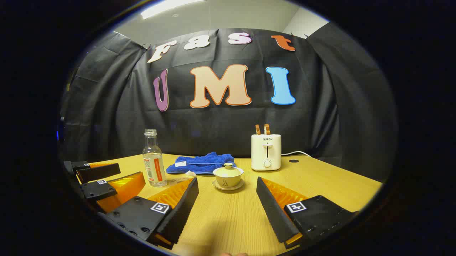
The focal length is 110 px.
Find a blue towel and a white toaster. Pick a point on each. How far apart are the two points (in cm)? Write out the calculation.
Blue towel: at (202, 163), depth ≈ 45.9 cm
White toaster: at (265, 152), depth ≈ 42.9 cm
Gap across the image ≈ 26.9 cm
Depth gap = 45.9 - 42.9 = 3.0 cm
Distance = √(gap across the image² + depth gap²) = √(26.9² + 3.0²) = 27.1 cm
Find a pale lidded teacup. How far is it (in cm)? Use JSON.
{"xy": [228, 175], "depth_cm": 28.5}
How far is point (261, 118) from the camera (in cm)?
64.7
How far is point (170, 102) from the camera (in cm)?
68.4
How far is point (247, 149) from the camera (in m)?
0.689
